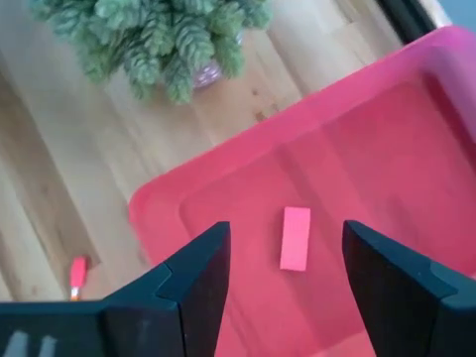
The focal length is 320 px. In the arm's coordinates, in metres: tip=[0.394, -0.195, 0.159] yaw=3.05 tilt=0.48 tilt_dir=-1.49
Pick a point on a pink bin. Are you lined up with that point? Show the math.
Pink bin: pixel (413, 160)
Where the gripper would land: (289, 224)
Gap right in the image ≈ 0.105 m
Gap up in the image ≈ 0.054 m
Image right, in the arm's axes = (cos(yaw), sin(yaw)) = (cos(3.05), sin(3.05)) = (-0.996, 0.091)
Image up, in the arm's axes = (-sin(yaw), cos(yaw)) = (-0.091, -0.996)
Move = gap right * image right + gap up * image up = 0.105 * (-0.996, 0.091) + 0.054 * (-0.091, -0.996) = (-0.109, -0.044) m
Target = tip + move = (0.394, -0.195) + (-0.109, -0.044) = (0.285, -0.239) m
Length of the move = sqrt((-0.109)^2 + (-0.044)^2) = 0.118 m
Lined up (within 0.02 m)? 0.118 >= 0.02, so no
